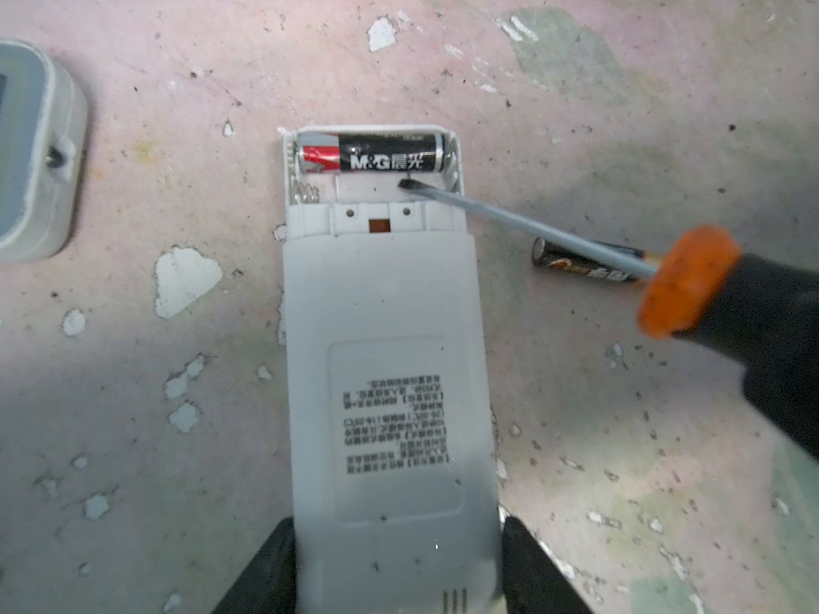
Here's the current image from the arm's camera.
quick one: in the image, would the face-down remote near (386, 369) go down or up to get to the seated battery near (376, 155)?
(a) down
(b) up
b
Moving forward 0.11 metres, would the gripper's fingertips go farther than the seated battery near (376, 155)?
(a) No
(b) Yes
b
